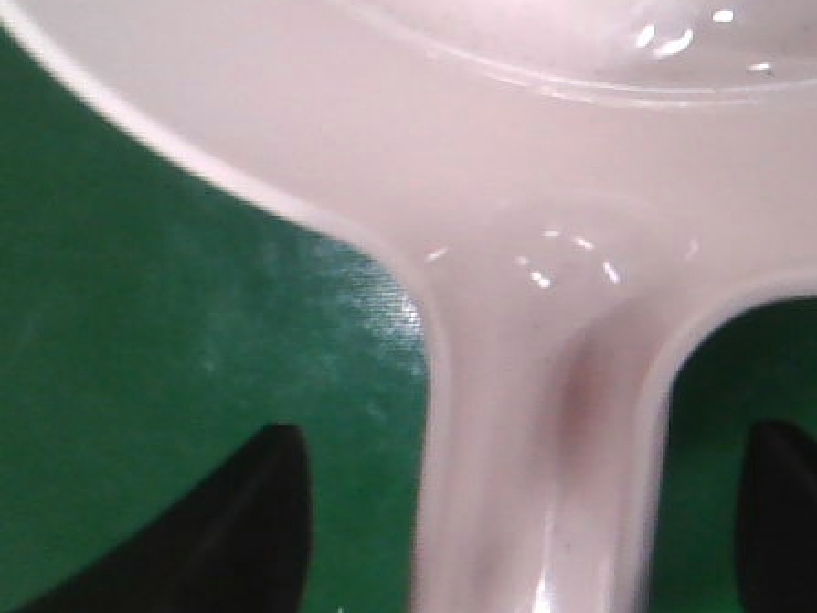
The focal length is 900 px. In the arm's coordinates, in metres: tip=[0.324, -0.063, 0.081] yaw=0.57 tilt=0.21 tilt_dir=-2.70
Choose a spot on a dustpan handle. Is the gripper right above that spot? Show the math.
Dustpan handle: pixel (529, 593)
Where the gripper would land: (533, 485)
Gap right in the image ≈ 0.002 m
Gap up in the image ≈ -0.006 m
Image right, in the arm's axes = (cos(yaw), sin(yaw)) = (cos(0.57), sin(0.57)) = (0.842, 0.540)
Image up, in the arm's axes = (-sin(yaw), cos(yaw)) = (-0.540, 0.842)
Move = gap right × image right + gap up × image up = 0.002 × (0.842, 0.540) + (-0.006) × (-0.540, 0.842) = (0.005, -0.004) m
Goal = tip + move = (0.324, -0.063) + (0.005, -0.004) = (0.329, -0.067) m
Length of the move = √(0.005² + (-0.004)²) = 0.006 m
Lined up (within 0.02 m)? 0.006 < 0.02, so yes
